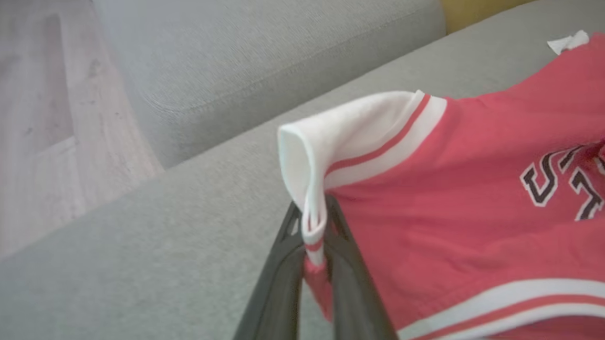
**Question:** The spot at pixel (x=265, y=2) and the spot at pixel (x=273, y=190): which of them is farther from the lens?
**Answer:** the spot at pixel (x=265, y=2)

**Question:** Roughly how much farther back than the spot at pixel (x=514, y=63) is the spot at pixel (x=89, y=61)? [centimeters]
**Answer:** 83.5 centimeters

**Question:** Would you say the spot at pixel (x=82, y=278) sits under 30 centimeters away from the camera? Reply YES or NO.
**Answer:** YES

